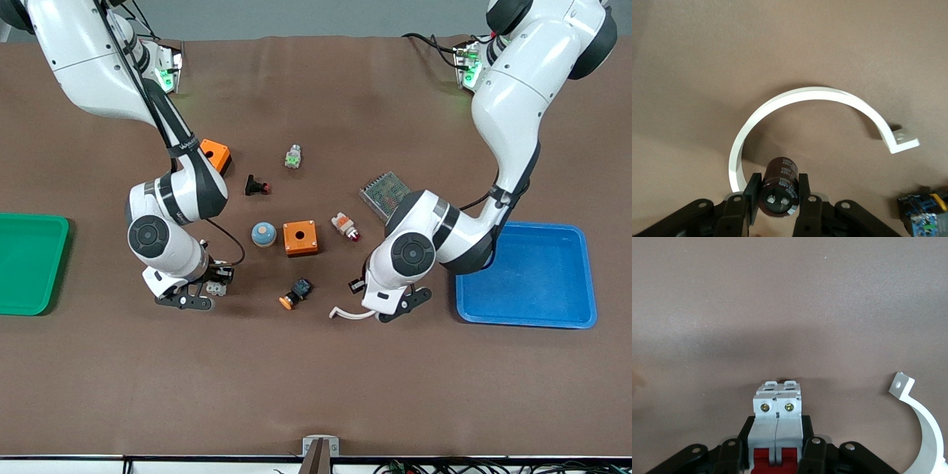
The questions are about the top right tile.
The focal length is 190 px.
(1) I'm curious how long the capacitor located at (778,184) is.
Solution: 5.0 cm.
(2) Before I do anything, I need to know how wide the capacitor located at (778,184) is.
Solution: 2.6 cm.
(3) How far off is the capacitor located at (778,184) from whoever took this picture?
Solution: 13.5 cm.
